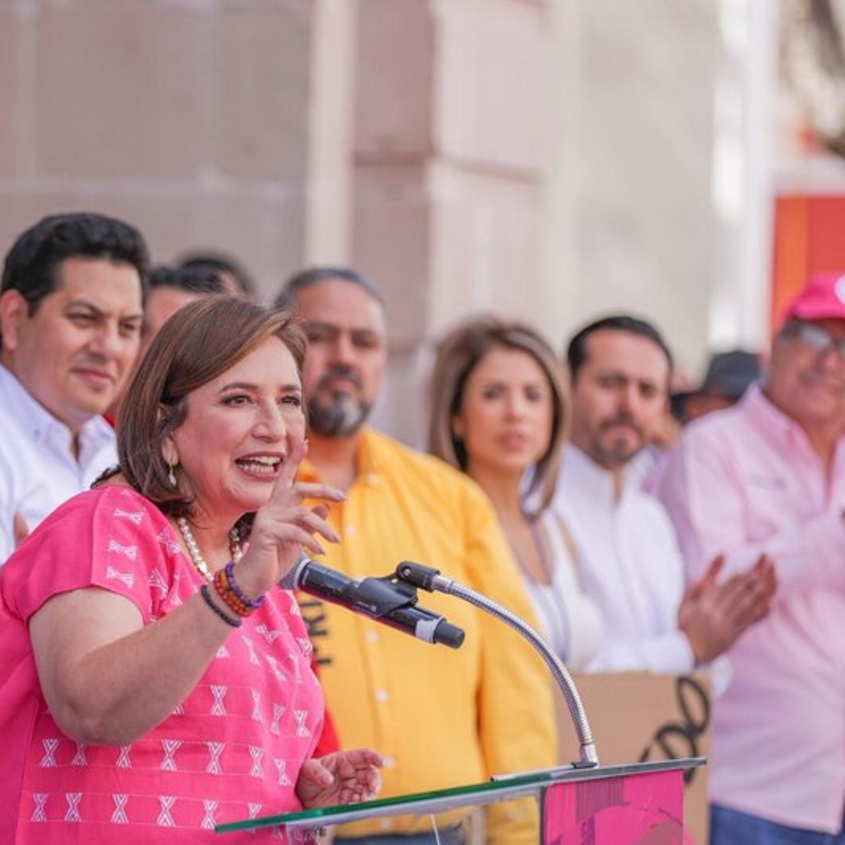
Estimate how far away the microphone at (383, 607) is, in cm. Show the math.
Opposite edges: (291, 568), (465, 636)
Actual size parallel to the image plane: about 27.0 cm
Size in pixels = sqrt((465 - 291)^2 + (636 - 568)^2) = 187 px
Focal length: about 4620 px
Distance from the camera = focal length * actual size / size in pixels = 4620 * 27.0 / 187 = 667.1 cm
